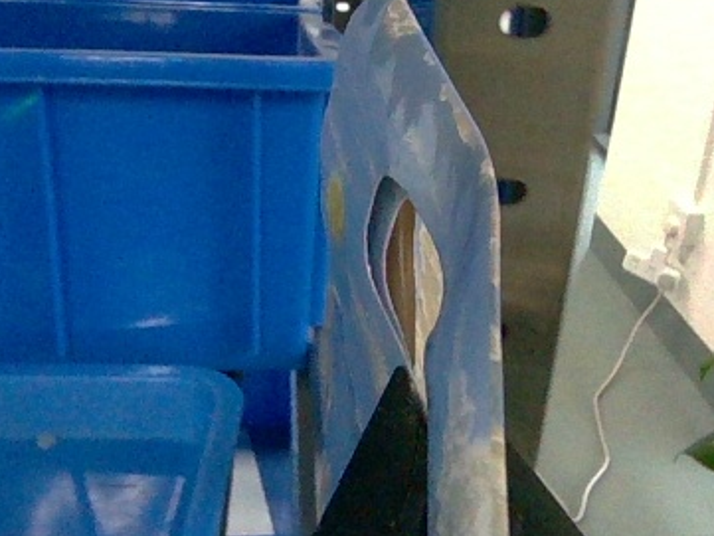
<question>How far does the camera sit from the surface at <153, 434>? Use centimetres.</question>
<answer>39.3 centimetres.</answer>
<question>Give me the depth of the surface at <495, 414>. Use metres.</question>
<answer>0.076 metres.</answer>
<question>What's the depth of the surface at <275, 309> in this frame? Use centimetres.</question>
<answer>41.4 centimetres.</answer>
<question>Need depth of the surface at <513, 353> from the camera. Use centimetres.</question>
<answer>37.0 centimetres.</answer>
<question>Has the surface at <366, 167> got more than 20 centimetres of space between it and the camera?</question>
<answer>Nope.</answer>
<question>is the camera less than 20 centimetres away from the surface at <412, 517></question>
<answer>Yep.</answer>
